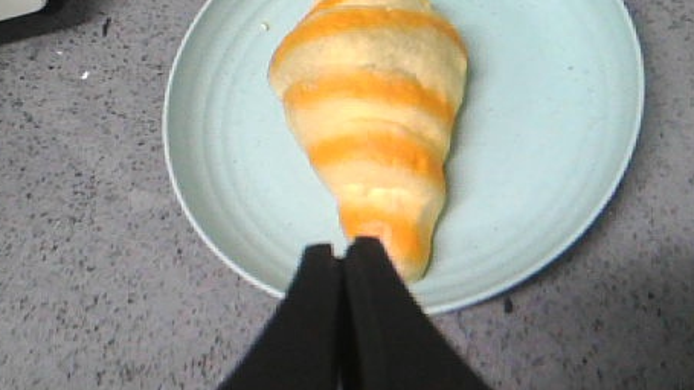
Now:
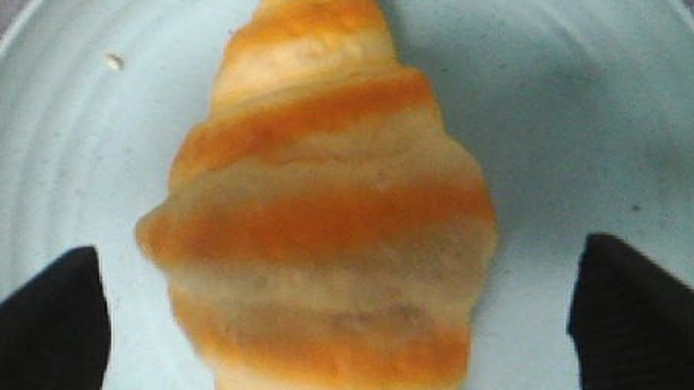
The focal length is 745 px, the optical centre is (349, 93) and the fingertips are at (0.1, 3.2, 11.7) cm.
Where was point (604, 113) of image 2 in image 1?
[546, 21]
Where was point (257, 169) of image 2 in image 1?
[323, 11]
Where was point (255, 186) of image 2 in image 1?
[321, 14]
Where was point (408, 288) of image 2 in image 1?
[400, 55]
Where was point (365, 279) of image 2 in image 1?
[375, 45]
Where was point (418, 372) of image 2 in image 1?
[407, 96]
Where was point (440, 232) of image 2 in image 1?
[418, 31]
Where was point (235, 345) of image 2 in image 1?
[310, 91]
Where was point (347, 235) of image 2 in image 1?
[365, 24]
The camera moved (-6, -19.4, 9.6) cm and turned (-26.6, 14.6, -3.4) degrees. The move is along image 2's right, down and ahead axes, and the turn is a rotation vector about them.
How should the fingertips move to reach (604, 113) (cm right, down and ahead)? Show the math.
In image 1: (546, 21)
Lens distortion: small
Corrected for the turn = (546, 21) rotated by (26.6, -14.6, 3.4) degrees = (380, -357)
Shift in y = -357 − 113 = -470 px
Pixels from centre = -357 − 93 = -450 px
Depth = (focal length × move down − pixels from centre × move ahead) / shift = (745 × (-19.4) − (-450) × 9.6) / (-470) = (-14453 − (-4320)) / (-470) = -10133 / (-470) = 21.6 cm
Right of the camera = (x − centre x) × depth / focal length = (604 − 349) × 21.6 / 745 = 7.4 cm
Down from the camera = (y − centre y) × depth / focal length = (113 − 93) × 21.6 / 745 = 0.6 cm
From the fingertips = (right, down, depth) − fingertips = (7.4, 0.6, 21.6) − (0.1, 3.2, 11.7) = (7.3, -2.6, 9.9) cm
Between the fingers? no
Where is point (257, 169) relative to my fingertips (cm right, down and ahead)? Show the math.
In image 1: (323, 11)
Lens distortion: small
Corrected for the turn = (323, 11) rotated by (26.6, -14.6, 3.4) degrees = (117, -414)
Shift in y = -414 − 169 = -583 px
Pixels from centre = -414 − 93 = -507 px
Depth = (focal length × move down − pixels from centre × move ahead) / shift = (745 × (-19.4) − (-507) × 9.6) / (-583) = (-14453 − (-4867.2)) / (-583) = -9585.8 / (-583) = 16.4 cm
Right of the camera = (x − centre x) × depth / focal length = (257 − 349) × 16.4 / 745 = -2.0 cm
Down from the camera = (y − centre y) × depth / focal length = (169 − 93) × 16.4 / 745 = 1.7 cm
From the fingertips = (right, down, depth) − fingertips = (-2.0, 1.7, 16.4) − (0.1, 3.2, 11.7) = (-2.1, -1.5, 4.7) cm
Between the fingers? no
